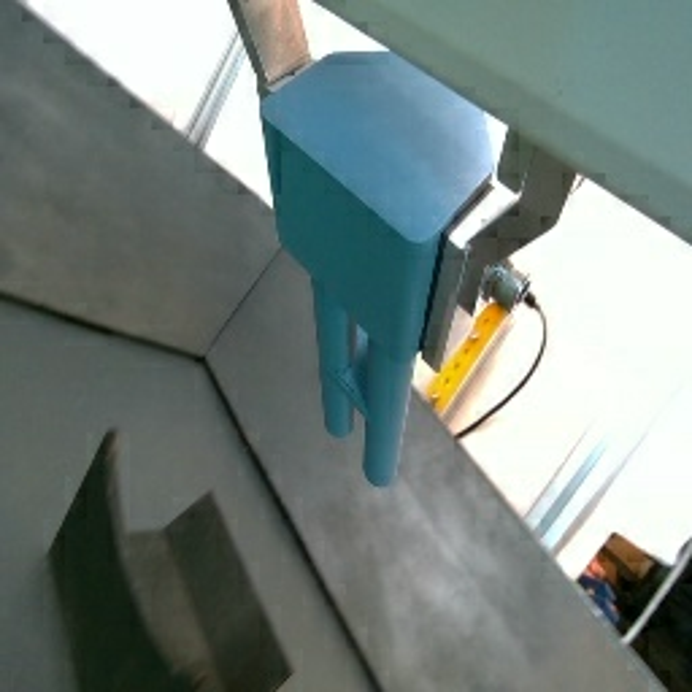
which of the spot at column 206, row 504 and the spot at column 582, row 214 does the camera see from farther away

the spot at column 582, row 214

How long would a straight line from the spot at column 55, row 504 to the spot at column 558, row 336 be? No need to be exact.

22 inches

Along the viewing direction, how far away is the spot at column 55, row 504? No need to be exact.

11 inches

